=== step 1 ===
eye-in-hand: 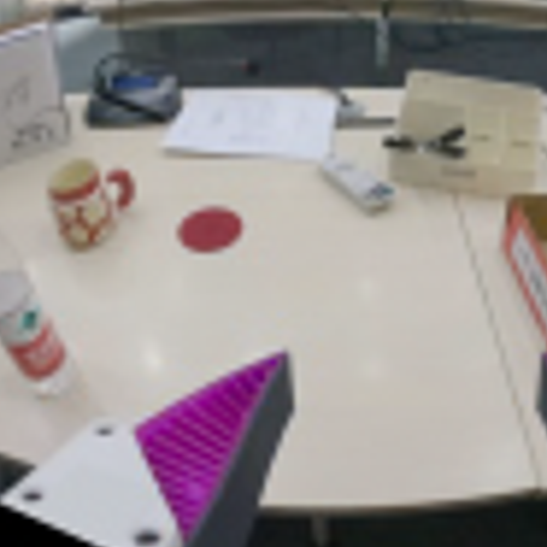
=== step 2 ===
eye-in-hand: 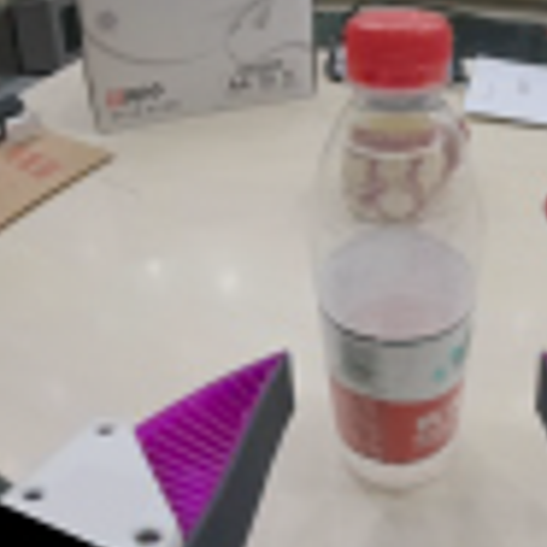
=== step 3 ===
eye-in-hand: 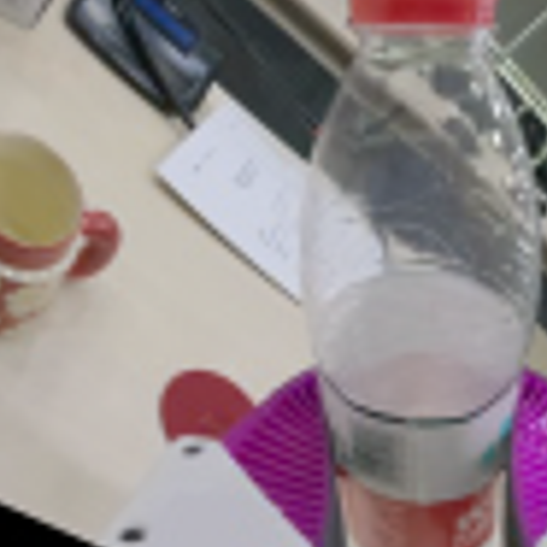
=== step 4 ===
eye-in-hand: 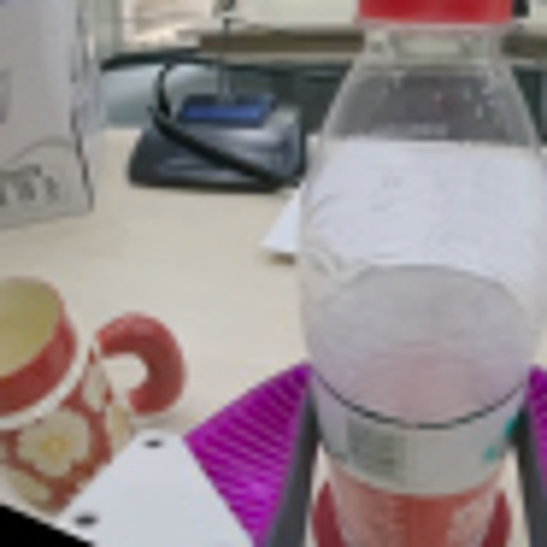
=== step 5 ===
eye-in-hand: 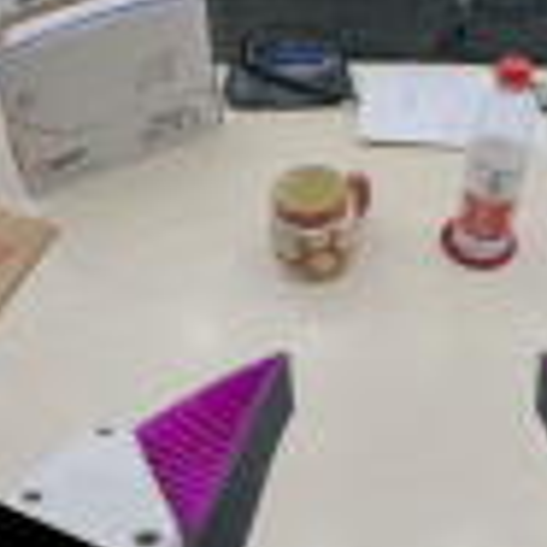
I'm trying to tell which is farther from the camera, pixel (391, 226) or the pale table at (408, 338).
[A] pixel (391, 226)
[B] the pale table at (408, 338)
A
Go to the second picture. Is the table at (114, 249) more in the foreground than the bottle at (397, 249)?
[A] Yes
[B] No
B
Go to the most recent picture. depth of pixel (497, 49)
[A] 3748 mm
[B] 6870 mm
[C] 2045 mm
C
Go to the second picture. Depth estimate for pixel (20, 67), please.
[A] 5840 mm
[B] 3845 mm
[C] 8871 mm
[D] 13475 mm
B
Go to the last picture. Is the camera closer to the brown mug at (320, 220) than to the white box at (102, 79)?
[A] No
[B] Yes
B
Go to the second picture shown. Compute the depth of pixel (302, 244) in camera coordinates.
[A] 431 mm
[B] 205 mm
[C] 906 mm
A
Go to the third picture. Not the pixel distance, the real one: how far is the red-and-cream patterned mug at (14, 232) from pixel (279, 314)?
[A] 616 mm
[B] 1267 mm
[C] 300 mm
C
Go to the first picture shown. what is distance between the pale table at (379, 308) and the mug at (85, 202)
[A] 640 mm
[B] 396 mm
B
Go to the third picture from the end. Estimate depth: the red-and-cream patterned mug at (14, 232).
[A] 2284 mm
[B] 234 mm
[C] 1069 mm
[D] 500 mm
B
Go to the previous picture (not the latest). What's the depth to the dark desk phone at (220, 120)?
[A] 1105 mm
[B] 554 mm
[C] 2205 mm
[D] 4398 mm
B
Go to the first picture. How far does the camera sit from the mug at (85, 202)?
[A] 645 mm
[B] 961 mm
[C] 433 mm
A
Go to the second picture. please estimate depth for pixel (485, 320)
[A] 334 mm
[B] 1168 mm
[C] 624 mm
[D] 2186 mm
A
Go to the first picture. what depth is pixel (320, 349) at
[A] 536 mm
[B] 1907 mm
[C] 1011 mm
A
